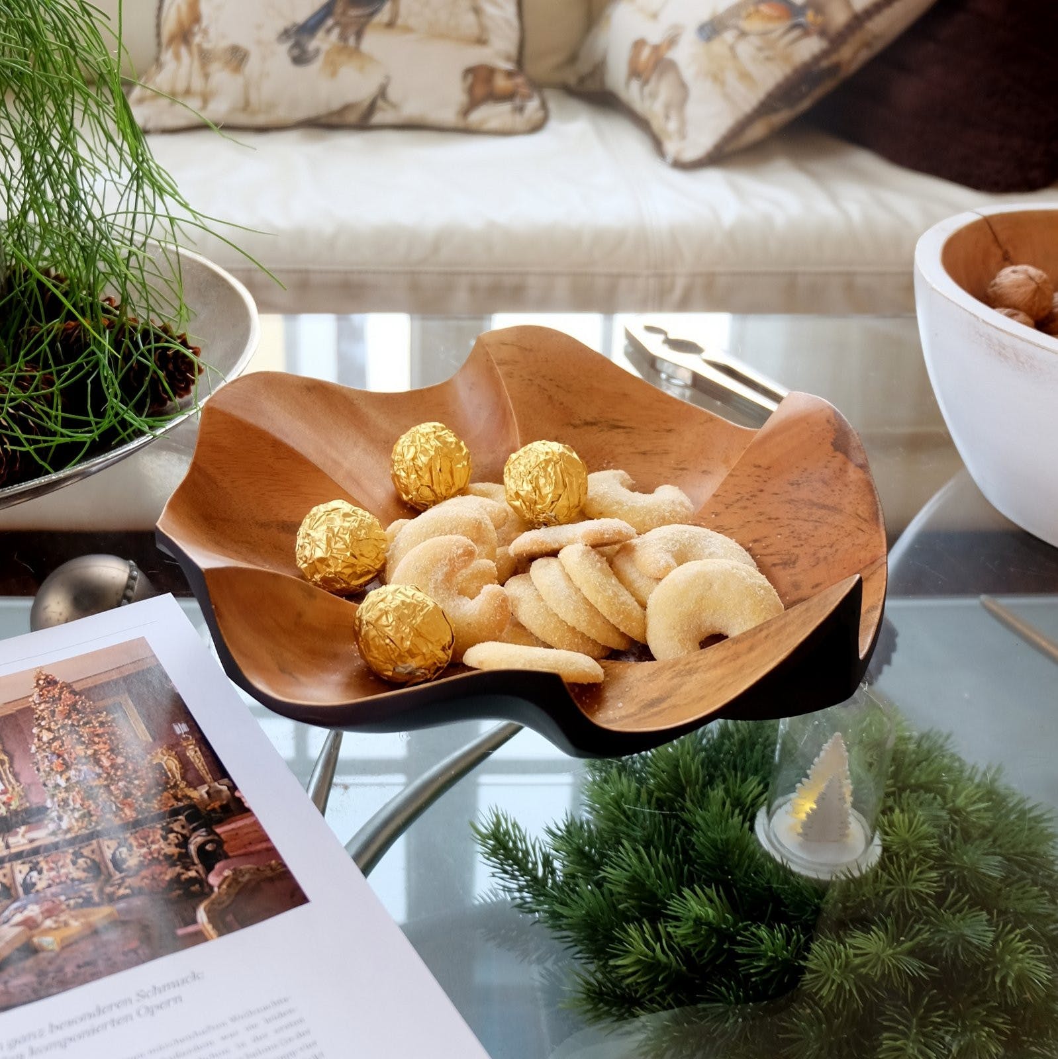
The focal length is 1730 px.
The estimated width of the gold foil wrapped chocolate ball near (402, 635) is 3.6 cm.
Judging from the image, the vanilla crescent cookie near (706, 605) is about 4.6 cm long.
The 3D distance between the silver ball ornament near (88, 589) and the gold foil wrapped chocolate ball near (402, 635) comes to 16.8 cm.
